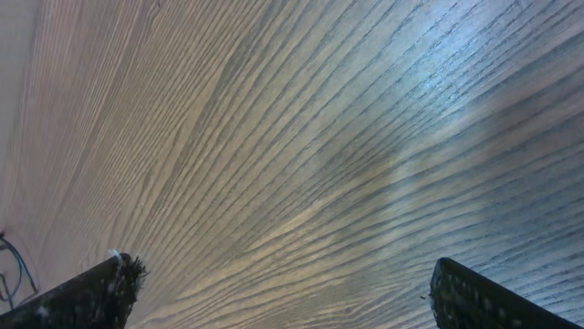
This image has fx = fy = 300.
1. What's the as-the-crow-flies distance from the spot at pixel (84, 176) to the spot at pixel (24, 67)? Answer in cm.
Around 18.1 cm
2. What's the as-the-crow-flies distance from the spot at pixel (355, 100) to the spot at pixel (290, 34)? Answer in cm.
Around 6.1 cm
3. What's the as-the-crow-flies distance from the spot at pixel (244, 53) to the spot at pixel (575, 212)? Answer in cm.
Around 20.5 cm
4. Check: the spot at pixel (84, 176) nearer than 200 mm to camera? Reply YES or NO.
NO
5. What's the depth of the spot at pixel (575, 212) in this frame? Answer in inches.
Around 5.2 in
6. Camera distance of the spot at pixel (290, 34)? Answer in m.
Around 0.188 m
